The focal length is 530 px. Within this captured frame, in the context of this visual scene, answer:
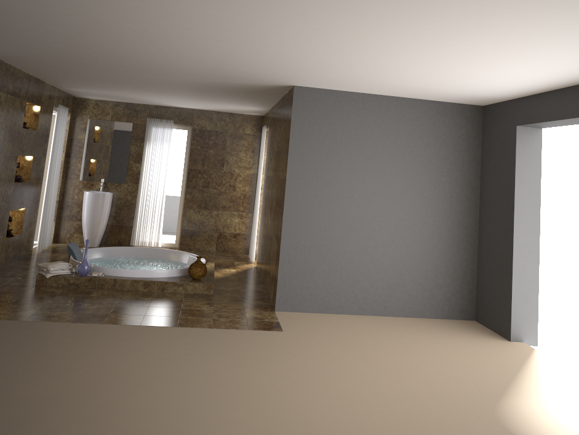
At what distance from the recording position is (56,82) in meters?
7.43

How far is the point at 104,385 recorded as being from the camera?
3905 millimetres

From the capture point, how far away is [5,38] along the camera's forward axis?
4675 mm

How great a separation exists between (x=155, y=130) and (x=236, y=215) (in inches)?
83.2

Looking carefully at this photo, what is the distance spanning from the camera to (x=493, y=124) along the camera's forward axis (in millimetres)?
6046

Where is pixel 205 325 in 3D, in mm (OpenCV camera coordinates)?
(-803, 993, 5442)

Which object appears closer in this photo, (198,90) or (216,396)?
(216,396)

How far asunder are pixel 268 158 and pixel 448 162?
116 inches

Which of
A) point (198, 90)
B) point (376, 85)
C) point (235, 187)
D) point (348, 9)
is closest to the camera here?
point (348, 9)

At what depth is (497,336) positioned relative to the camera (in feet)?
19.5

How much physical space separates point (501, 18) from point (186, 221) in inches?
297

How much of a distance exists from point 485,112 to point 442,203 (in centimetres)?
121

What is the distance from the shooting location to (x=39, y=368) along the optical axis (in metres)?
4.09

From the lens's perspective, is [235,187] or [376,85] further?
[235,187]

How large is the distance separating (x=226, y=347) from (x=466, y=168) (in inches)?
135

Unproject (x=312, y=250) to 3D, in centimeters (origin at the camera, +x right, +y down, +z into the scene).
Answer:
(26, 35, 616)

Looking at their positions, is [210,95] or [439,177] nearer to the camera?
[439,177]

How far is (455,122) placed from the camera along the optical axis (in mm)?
6258

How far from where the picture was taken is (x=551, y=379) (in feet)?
15.6

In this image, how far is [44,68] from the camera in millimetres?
6220

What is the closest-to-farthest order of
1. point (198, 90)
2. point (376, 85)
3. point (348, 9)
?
point (348, 9)
point (376, 85)
point (198, 90)

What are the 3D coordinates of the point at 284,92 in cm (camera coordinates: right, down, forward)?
(-6, -156, 658)

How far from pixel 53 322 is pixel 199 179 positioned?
15.9ft
